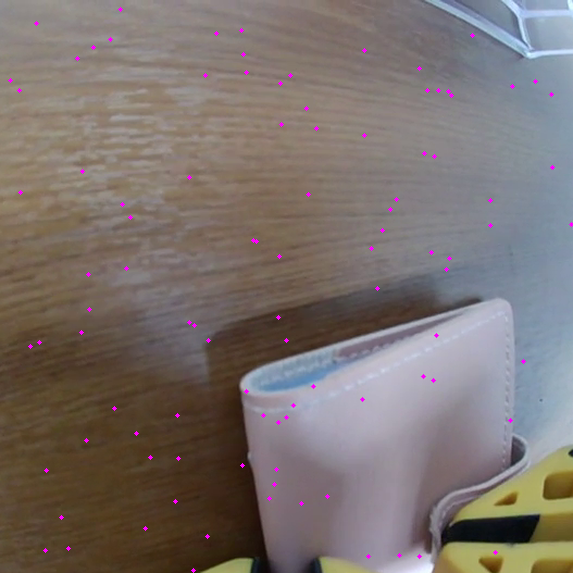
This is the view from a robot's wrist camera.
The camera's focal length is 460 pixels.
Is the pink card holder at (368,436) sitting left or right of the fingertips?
right

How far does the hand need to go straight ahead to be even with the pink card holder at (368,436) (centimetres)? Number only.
0.8

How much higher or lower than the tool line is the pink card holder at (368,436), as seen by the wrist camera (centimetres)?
3.1 up

